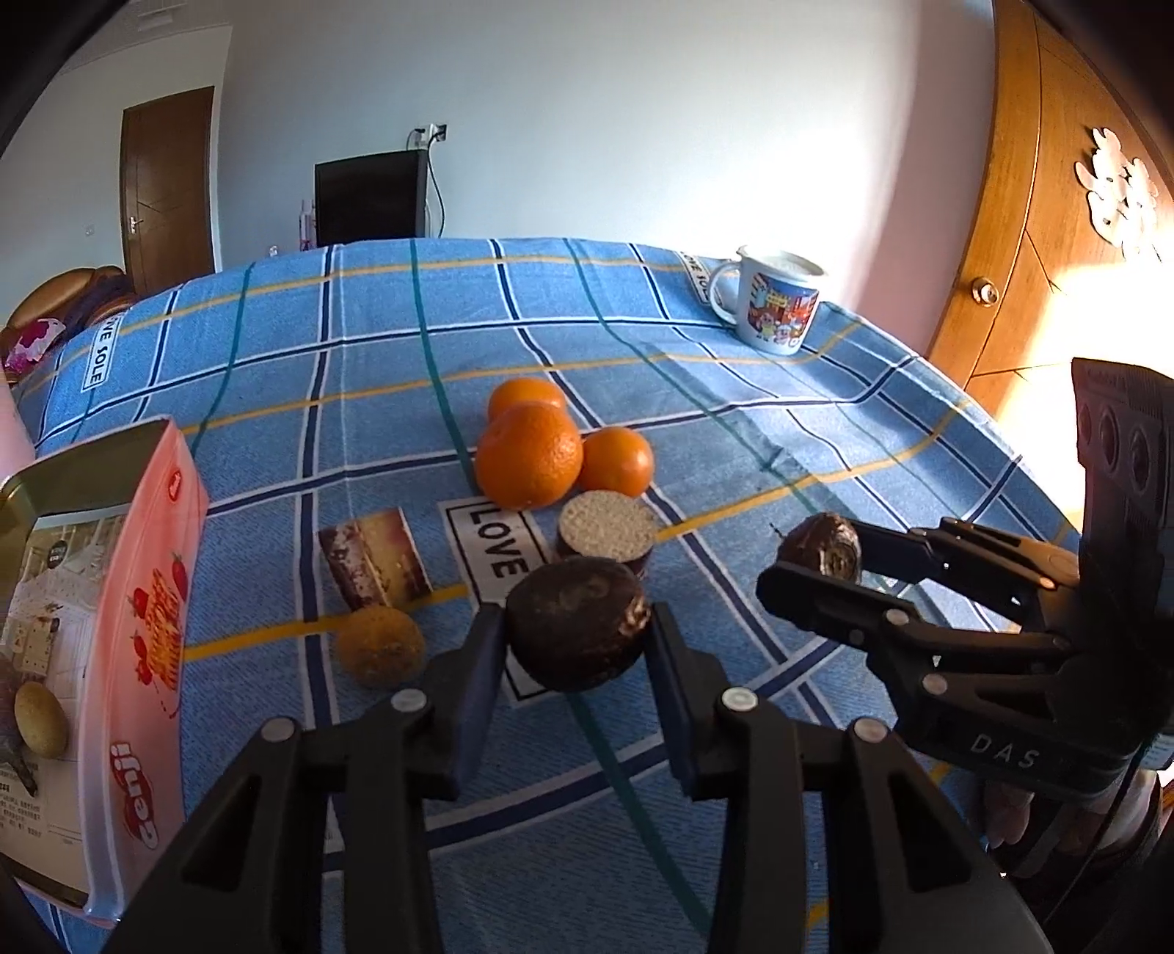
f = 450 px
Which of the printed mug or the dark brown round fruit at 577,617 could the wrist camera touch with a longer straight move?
the printed mug
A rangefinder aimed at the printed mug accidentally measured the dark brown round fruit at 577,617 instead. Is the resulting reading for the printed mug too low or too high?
too low
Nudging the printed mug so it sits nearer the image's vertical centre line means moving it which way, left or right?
left
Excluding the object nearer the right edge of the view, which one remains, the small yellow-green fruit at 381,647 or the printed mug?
the small yellow-green fruit
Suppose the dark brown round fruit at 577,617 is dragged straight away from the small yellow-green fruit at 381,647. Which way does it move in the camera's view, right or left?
right
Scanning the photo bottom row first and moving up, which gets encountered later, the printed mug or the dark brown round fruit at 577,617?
the printed mug
